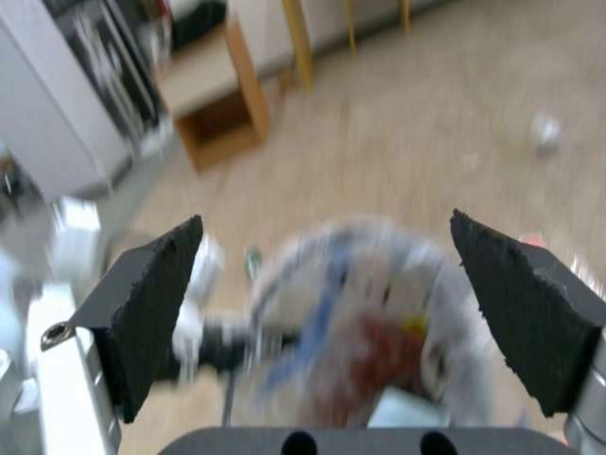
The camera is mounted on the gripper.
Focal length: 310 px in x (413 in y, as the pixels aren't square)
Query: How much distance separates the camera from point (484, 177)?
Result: 38.7 in
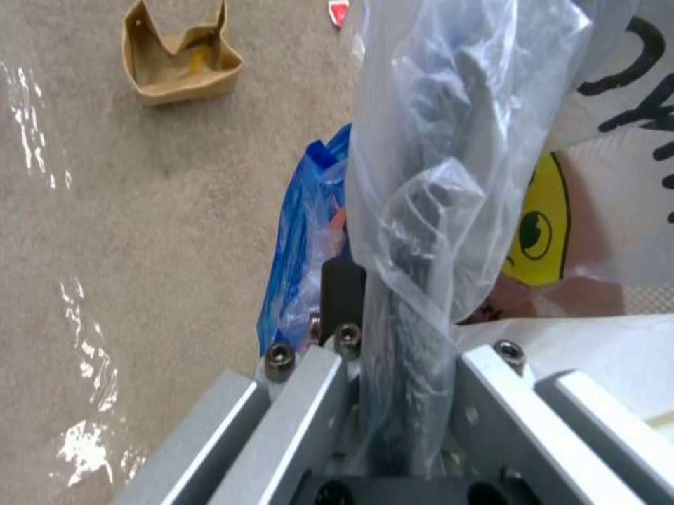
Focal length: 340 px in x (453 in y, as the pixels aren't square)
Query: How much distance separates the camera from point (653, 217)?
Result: 6.4 in
